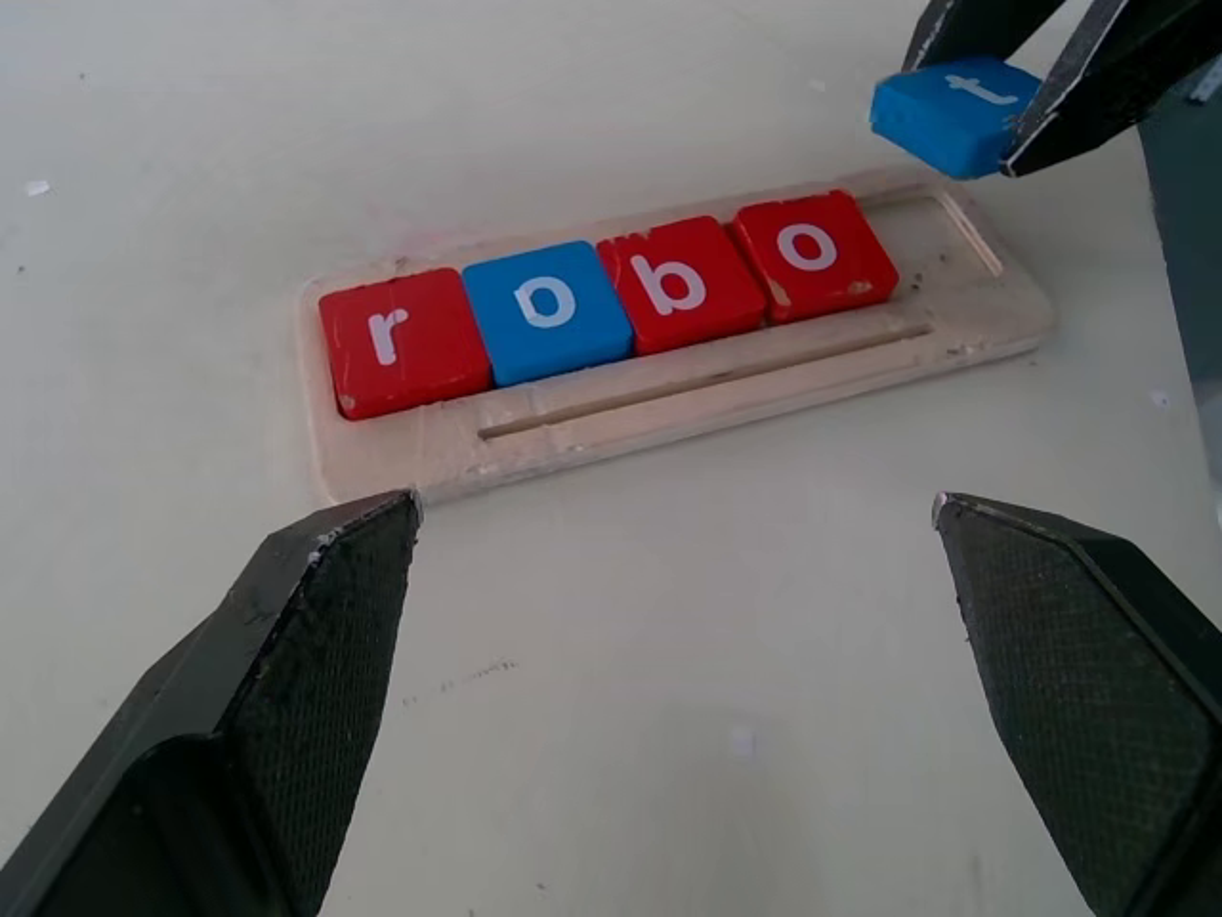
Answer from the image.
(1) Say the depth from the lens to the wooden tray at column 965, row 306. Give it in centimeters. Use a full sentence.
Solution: Measured from the camera, the wooden tray at column 965, row 306 is 18.2 centimeters away.
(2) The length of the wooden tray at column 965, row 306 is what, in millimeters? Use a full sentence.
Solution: The span of the wooden tray at column 965, row 306 along its longest direction is 174 millimeters.
